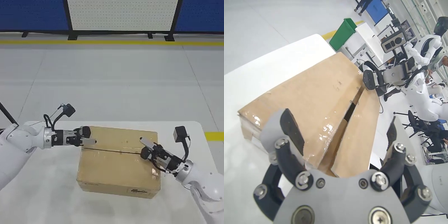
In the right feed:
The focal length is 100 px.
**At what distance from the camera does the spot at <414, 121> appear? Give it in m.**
It's roughly 2.530m from the lens.

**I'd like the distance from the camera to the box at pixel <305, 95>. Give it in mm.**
I'd say 178mm.

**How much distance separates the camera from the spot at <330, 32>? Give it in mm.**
It's roughly 1965mm from the lens.

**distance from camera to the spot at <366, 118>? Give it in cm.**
Close to 27.1cm.

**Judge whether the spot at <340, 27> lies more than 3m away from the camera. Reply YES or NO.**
NO

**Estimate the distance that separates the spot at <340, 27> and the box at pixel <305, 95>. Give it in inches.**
Somewhere around 73.7in.

